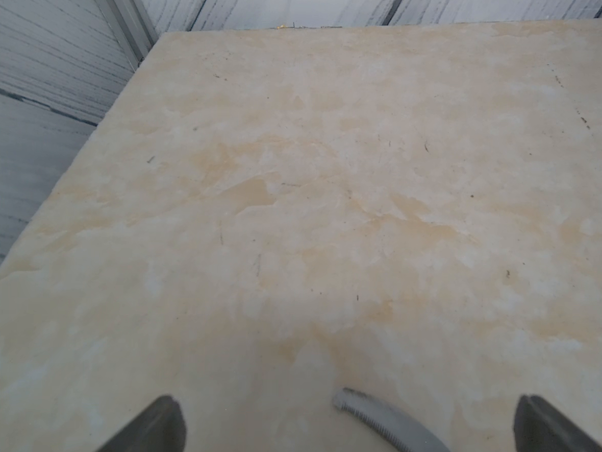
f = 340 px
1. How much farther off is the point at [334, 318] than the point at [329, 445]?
0.031 m.
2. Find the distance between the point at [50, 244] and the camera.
0.238 m.
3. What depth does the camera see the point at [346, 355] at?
0.169 m.
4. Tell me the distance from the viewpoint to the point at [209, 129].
0.284 m.
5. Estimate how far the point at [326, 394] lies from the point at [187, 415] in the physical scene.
0.064 m.
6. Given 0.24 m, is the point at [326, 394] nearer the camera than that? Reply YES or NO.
YES.
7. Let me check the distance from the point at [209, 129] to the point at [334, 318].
0.181 m.
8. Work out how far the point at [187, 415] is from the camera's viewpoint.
0.165 m.
